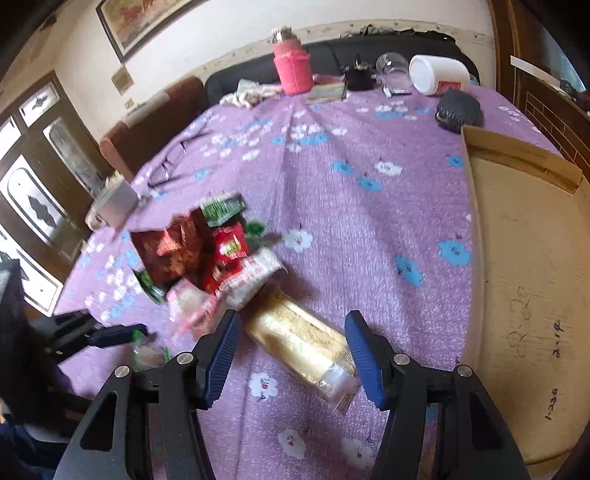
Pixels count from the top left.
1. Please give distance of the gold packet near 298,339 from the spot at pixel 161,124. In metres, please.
Straight-line distance, the gold packet near 298,339 to the spot at pixel 161,124: 1.651 metres.
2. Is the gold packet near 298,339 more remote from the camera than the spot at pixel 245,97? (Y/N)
N
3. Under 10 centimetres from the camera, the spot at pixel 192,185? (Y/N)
N
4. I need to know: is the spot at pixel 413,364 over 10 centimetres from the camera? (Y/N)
N
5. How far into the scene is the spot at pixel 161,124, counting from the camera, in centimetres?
Measured from the camera, the spot at pixel 161,124 is 116.2 centimetres away.
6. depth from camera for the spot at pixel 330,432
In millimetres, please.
In camera coordinates, the spot at pixel 330,432 has a depth of 99 millimetres.
